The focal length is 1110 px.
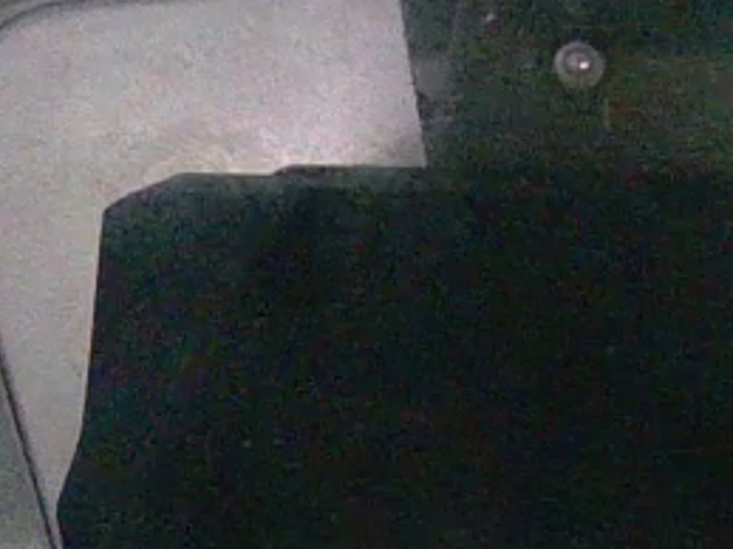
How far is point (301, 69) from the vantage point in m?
0.08

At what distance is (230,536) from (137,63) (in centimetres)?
3.5

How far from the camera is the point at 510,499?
3.17 inches

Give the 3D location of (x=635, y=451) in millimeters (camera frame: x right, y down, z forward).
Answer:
(19, 13, 78)

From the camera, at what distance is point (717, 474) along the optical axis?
76 millimetres

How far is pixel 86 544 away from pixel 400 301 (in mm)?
32

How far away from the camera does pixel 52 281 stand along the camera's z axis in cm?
8.7

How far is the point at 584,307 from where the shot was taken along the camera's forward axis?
0.08 meters

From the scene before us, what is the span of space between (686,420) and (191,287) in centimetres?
3.7

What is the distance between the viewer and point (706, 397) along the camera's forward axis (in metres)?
0.08

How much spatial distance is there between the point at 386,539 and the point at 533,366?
1.7 cm

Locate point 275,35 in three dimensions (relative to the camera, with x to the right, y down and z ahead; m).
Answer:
(-0.006, -0.016, 0.078)

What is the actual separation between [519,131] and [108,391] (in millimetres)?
37

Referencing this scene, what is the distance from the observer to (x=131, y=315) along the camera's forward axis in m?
0.09

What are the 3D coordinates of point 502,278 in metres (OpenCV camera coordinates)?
(0.010, 0.000, 0.077)

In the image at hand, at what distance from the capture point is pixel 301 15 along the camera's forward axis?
7.8 centimetres

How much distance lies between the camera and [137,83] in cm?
8.2
